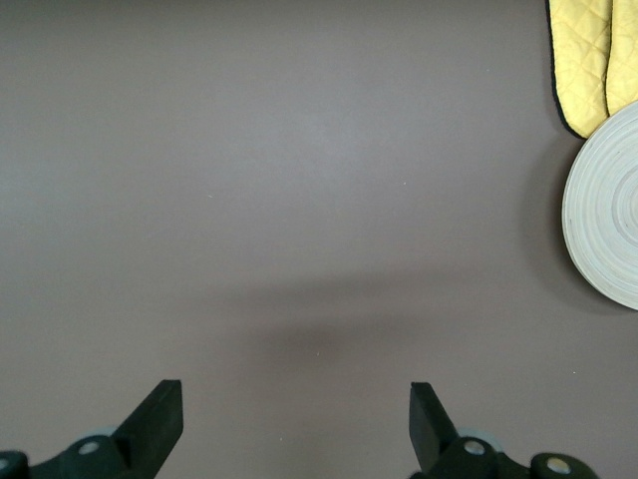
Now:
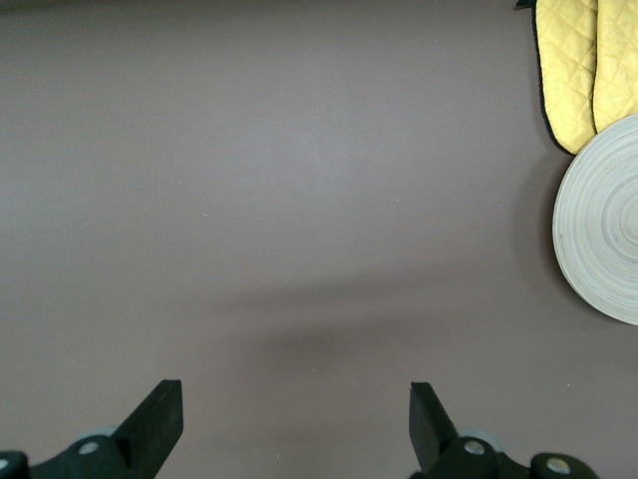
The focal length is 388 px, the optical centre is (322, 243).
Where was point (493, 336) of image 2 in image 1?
[500, 322]
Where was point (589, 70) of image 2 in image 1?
[603, 51]
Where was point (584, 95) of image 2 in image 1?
[597, 77]
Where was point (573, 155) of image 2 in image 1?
[584, 138]
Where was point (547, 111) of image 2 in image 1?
[559, 93]
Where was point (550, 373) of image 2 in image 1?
[557, 360]
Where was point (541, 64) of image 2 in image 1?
[554, 45]
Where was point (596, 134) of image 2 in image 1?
[608, 117]
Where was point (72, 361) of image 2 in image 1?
[75, 344]
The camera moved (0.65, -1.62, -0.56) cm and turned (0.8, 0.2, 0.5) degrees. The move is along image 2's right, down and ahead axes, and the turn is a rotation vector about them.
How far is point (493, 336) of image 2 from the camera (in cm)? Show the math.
Same point in image 1: (500, 322)
Lens distortion: small
With the camera's turn undone = (500, 322) rotated by (-0.8, -0.2, -0.5) degrees = (500, 326)
Disparity in y = 326 − 336 = -10 px
Pixels from centre = 326 − 243 = 83 px
Depth = (focal length × move down − pixels from centre × move ahead) ÷ disparity = (388 × (-1.62) − 83 × (-0.56)) ÷ (-10) = (-628.56 − (-46.48)) ÷ (-10) = -582.08 ÷ (-10) = 58.2 cm
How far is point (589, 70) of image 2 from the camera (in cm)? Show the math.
Same point in image 1: (603, 51)
Lens distortion: small
With the camera's turn undone = (603, 51) rotated by (-0.8, -0.2, -0.5) degrees = (597, 56)
Disparity in y = 56 − 70 = -14 px
Pixels from centre = 56 − 243 = -187 px
Depth = (focal length × move down − pixels from centre × move ahead) ÷ disparity = (388 × (-1.62) − (-187) × (-0.56)) ÷ (-14) = (-628.56 − 104.72) ÷ (-14) = -733.28 ÷ (-14) = 52.4 cm
